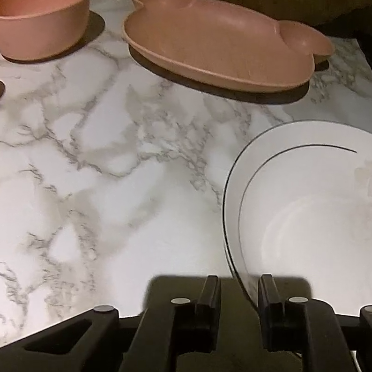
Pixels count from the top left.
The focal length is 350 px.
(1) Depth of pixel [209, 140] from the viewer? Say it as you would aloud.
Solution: Twenty-seven centimetres.
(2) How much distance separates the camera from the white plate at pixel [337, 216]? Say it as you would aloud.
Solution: Twenty-two centimetres.
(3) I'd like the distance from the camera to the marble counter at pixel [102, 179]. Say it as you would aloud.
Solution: Twenty-three centimetres.
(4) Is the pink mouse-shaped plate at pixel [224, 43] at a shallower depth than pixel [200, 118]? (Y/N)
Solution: N.
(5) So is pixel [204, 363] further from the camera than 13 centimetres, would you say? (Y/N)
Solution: Y.
